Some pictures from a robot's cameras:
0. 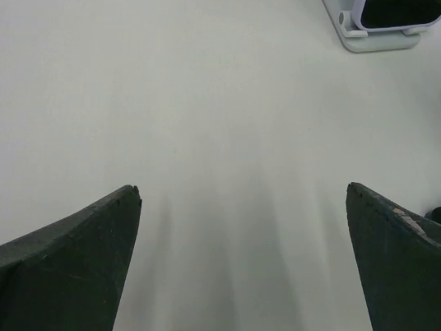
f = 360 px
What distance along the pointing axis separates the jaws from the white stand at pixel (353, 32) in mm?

Roughly 159 millimeters ahead of the tips.

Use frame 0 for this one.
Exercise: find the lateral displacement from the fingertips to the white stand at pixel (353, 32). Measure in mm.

About 84 millimeters to the right, I think.

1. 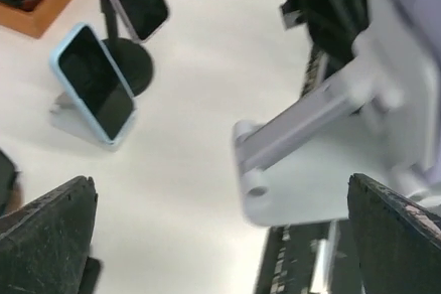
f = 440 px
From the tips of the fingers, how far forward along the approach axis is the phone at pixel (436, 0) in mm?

About 42 millimeters.

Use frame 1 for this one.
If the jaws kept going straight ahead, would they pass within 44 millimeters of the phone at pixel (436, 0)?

No

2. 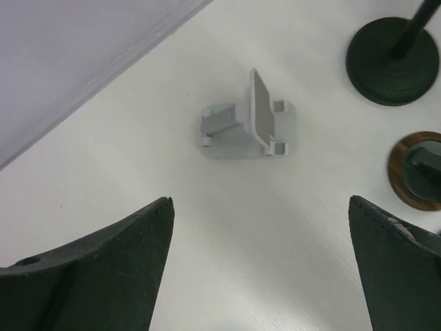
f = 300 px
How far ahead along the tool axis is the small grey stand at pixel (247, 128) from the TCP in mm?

That'd be 106 millimeters.

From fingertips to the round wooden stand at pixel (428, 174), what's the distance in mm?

Estimated at 260 millimeters.

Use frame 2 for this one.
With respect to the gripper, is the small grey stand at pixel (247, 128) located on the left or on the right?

Left, I think.

